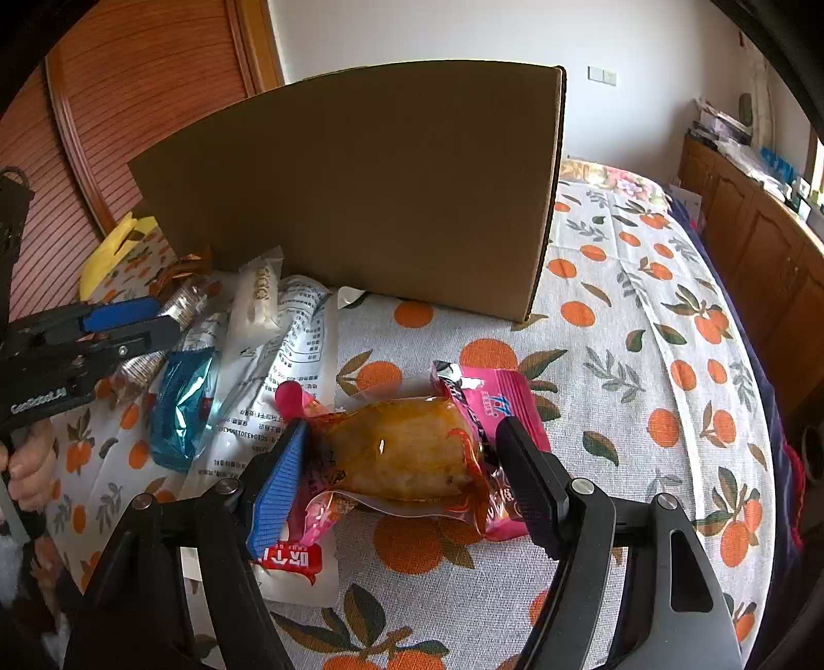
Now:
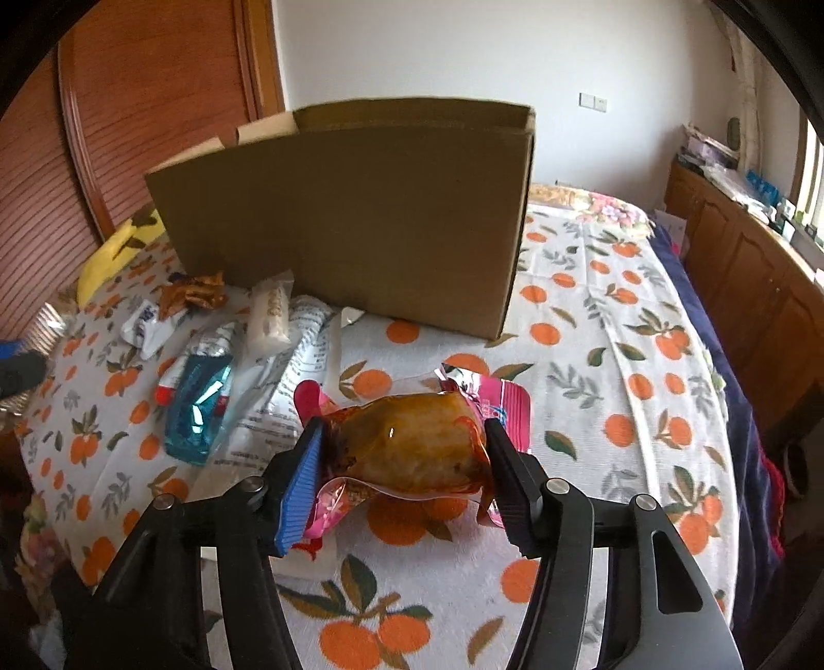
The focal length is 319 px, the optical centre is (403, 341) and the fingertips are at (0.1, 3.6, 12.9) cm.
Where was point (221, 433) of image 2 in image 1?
[204, 437]
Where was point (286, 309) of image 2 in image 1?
[275, 291]
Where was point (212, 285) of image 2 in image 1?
[197, 260]
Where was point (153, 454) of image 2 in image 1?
[142, 463]
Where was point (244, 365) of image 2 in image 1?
[228, 357]
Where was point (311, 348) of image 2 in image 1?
[304, 334]
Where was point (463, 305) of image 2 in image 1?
[482, 283]
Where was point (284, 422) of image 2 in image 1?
[272, 425]
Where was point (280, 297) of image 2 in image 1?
[268, 278]
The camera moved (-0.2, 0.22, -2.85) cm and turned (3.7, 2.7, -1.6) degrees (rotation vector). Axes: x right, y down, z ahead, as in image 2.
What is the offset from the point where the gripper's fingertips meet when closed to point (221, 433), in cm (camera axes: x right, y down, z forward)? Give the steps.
Same point in image 1: (204, 437)
Lens distortion: too large to triangulate
Depth by eye ≈ 14.2 cm
Right of the camera ≈ -9.5 cm
Down from the camera ≈ 4.8 cm
From the fingertips = (right, down, depth) − fingertips = (-9.5, 4.8, 14.2) − (0.1, 3.6, 12.9) = (-9.6, 1.2, 1.3) cm
Would closing now pinch that exact spot? no
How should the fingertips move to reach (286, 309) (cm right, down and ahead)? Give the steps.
Same point in image 1: (275, 291)
Lens distortion: small
With the camera's turn undone = (275, 291) rotated by (-3.7, -2.7, 1.6) degrees = (260, 307)
Shift in x = 260 − 286 = -26 px
Pixels from centre = 260 − 403 = -143 px
Depth = (focal length × move right − pixels from centre × move ahead) / shift = (319 × (-0.2) − (-143) × (-2.85)) / (-26) = (-63.8 − 407.55) / (-26) = -471.35 / (-26) = 18.1 cm
Right of the camera ≈ -7.0 cm
Down from the camera ≈ -1.9 cm
From the fingertips = (right, down, depth) − fingertips = (-7.0, -1.9, 18.1) − (0.1, 3.6, 12.9) = (-7.1, -5.5, 5.2) cm
Would closing now pinch that exact spot? no
